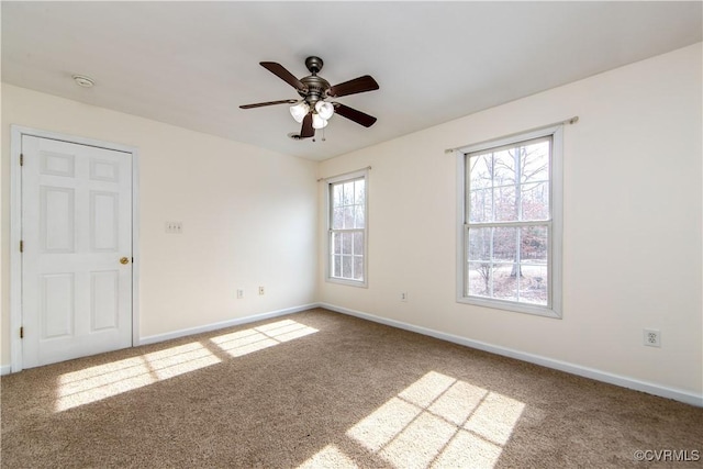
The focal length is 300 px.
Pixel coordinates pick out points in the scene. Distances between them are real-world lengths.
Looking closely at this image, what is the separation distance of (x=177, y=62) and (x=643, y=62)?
3.50m

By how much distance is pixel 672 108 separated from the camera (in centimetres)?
214

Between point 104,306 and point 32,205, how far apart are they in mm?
1108

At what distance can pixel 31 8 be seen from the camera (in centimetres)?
174

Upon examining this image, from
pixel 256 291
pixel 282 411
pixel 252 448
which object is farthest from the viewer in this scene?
pixel 256 291

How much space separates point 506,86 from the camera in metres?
2.60

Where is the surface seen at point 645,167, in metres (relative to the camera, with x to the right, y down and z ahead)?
(2.21, -0.50, 2.23)

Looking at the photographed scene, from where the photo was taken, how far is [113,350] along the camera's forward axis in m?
3.04

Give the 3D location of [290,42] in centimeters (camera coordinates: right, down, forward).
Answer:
(-41, -130, 201)

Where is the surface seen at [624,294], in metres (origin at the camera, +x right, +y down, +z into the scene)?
(2.12, 0.47, 2.31)

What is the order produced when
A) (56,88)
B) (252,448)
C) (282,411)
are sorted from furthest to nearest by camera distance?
(56,88) > (282,411) > (252,448)

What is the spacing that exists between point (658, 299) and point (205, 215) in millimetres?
4393

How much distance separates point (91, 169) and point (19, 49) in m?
1.09

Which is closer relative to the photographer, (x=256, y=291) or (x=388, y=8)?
(x=388, y=8)

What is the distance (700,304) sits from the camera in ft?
6.70

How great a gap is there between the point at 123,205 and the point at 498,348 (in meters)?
4.11

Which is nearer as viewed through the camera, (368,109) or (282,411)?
(282,411)

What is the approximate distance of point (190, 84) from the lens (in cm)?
254

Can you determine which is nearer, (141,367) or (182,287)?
(141,367)

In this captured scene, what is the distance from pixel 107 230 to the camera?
3.02m

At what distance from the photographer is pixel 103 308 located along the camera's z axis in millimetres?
3000

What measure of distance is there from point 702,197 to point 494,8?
1.91 metres

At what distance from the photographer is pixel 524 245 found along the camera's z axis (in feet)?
9.43
